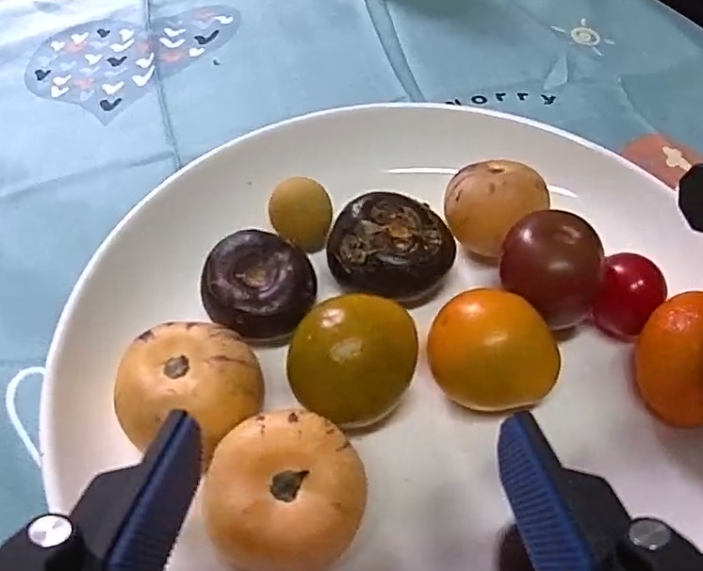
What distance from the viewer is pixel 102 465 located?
156 millimetres

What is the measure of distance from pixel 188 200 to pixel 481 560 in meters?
0.165

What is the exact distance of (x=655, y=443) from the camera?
6.91 inches

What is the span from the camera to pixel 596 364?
198 millimetres

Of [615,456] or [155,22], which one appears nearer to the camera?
[615,456]

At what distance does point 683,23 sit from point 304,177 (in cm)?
37.1

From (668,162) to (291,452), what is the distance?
0.848ft

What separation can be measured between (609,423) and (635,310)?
0.041 meters

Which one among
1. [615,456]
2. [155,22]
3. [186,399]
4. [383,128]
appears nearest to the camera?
[186,399]

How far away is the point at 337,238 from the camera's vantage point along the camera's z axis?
0.678 ft

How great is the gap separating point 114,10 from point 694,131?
0.440m

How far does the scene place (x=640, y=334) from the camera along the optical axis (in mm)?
178

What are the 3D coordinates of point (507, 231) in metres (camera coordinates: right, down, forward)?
(0.056, -0.019, 0.204)

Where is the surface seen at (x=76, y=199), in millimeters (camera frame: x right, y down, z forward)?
(-137, -42, 264)

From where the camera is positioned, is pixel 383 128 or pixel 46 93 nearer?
pixel 383 128

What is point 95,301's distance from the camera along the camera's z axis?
0.602 ft

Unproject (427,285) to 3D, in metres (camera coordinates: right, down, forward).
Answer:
(0.027, 0.000, 0.204)

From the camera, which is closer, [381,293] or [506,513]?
[506,513]

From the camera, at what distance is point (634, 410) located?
0.184 meters

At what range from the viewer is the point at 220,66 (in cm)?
35.0

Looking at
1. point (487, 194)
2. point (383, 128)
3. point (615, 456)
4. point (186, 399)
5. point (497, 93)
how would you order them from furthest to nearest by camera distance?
point (497, 93) > point (383, 128) > point (487, 194) > point (615, 456) > point (186, 399)

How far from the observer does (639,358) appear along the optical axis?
177 millimetres

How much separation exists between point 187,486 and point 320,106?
0.820 ft
